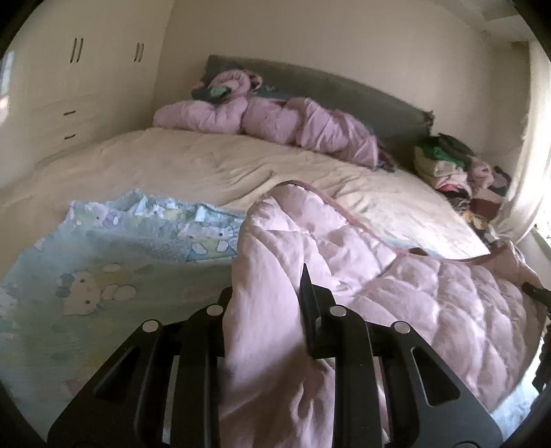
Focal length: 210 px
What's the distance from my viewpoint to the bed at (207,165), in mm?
641
